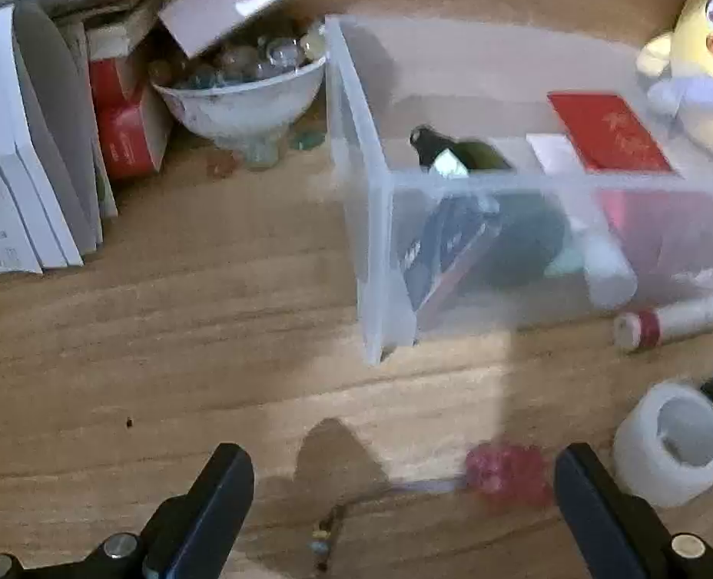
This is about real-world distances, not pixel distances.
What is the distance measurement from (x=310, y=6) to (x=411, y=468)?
0.296m

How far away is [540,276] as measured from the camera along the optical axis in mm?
154

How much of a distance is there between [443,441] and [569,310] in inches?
2.99

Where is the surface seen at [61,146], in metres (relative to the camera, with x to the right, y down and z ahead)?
(-0.134, -0.067, 0.177)

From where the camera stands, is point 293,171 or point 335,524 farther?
point 293,171

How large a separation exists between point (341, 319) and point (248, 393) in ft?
0.154

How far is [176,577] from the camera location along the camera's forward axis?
6.5cm

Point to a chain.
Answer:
(500, 471)

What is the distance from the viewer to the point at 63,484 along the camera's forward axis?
135mm

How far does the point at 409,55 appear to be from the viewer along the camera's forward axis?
0.784ft

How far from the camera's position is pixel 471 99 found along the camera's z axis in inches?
10.33

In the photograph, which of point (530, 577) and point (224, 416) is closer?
point (530, 577)

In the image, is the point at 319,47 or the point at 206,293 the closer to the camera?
the point at 206,293

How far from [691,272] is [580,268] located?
6.6 cm

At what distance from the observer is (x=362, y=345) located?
0.579 ft

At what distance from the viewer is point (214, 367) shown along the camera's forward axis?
17.0 centimetres

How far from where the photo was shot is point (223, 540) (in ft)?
0.282

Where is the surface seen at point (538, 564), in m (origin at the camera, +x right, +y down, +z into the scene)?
(0.054, 0.083, 0.118)
